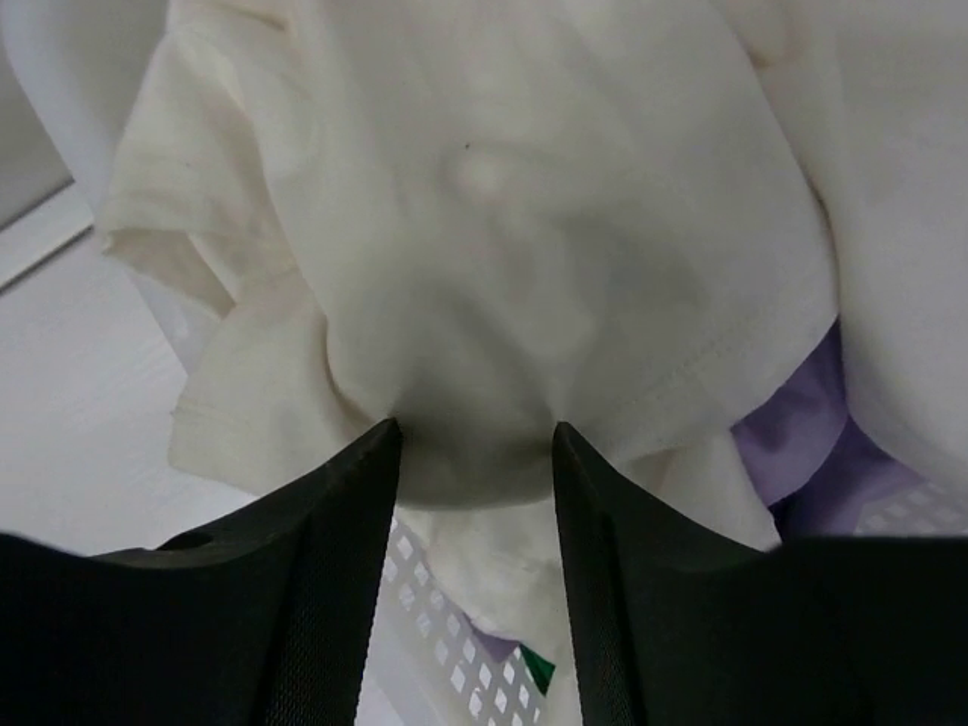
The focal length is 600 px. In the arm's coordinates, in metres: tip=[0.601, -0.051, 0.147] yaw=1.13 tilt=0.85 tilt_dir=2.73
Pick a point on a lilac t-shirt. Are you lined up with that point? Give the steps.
Lilac t-shirt: pixel (794, 431)
Spot straight below the gripper: (474, 434)
Error right in the picture ≈ 0.097 m
Error up in the picture ≈ -0.003 m
Picture right, in the arm's axes = (cos(yaw), sin(yaw)) = (cos(1.13), sin(1.13)) = (0.427, 0.904)
Picture up, in the arm's axes = (-sin(yaw), cos(yaw)) = (-0.904, 0.427)
Move = error right × picture right + error up × picture up = 0.097 × (0.427, 0.904) + (-0.003) × (-0.904, 0.427) = (0.044, 0.086) m
New position = tip + move = (0.601, -0.051) + (0.044, 0.086) = (0.645, 0.035) m
Distance to move = √(0.044² + 0.086²) = 0.097 m
Lined up (within 0.02 m)? 0.097 ≥ 0.02, so no
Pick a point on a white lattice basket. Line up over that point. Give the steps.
White lattice basket: pixel (437, 643)
Spot straight below the gripper: (474, 434)
Error right in the picture ≈ -0.012 m
Error up in the picture ≈ -0.068 m
Picture right, in the arm's axes = (cos(yaw), sin(yaw)) = (cos(1.13), sin(1.13)) = (0.427, 0.904)
Picture up, in the arm's axes = (-sin(yaw), cos(yaw)) = (-0.904, 0.427)
Move = error right × picture right + error up × picture up = -0.012 × (0.427, 0.904) + (-0.068) × (-0.904, 0.427) = (0.056, -0.040) m
New position = tip + move = (0.601, -0.051) + (0.056, -0.040) = (0.657, -0.091) m
Distance to move = √(0.056² + (-0.040)²) = 0.069 m
Lined up before moving (within 0.02 m)? 0.069 ≥ 0.02, so no
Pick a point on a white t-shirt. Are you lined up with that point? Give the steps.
White t-shirt: pixel (515, 227)
Spot straight below the gripper: (474, 434)
Error right in the picture ≈ 0.010 m
Error up in the picture ≈ 0.049 m
Picture right, in the arm's axes = (cos(yaw), sin(yaw)) = (cos(1.13), sin(1.13)) = (0.427, 0.904)
Picture up, in the arm's axes = (-sin(yaw), cos(yaw)) = (-0.904, 0.427)
Move = error right × picture right + error up × picture up = 0.010 × (0.427, 0.904) + 0.049 × (-0.904, 0.427) = (-0.040, 0.030) m
New position = tip + move = (0.601, -0.051) + (-0.040, 0.030) = (0.561, -0.021) m
Distance to move = √((-0.040)² + 0.030²) = 0.050 m
Lined up (within 0.02 m)? 0.050 ≥ 0.02, so no
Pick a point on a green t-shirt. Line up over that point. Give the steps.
Green t-shirt: pixel (533, 667)
Spot straight below the gripper: (474, 434)
Error right in the picture ≈ 0.017 m
Error up in the picture ≈ -0.090 m
Picture right, in the arm's axes = (cos(yaw), sin(yaw)) = (cos(1.13), sin(1.13)) = (0.427, 0.904)
Picture up, in the arm's axes = (-sin(yaw), cos(yaw)) = (-0.904, 0.427)
Move = error right × picture right + error up × picture up = 0.017 × (0.427, 0.904) + (-0.090) × (-0.904, 0.427) = (0.089, -0.023) m
New position = tip + move = (0.601, -0.051) + (0.089, -0.023) = (0.690, -0.074) m
Distance to move = √(0.089² + (-0.023)²) = 0.092 m
Lined up before moving (within 0.02 m)? 0.092 ≥ 0.02, so no
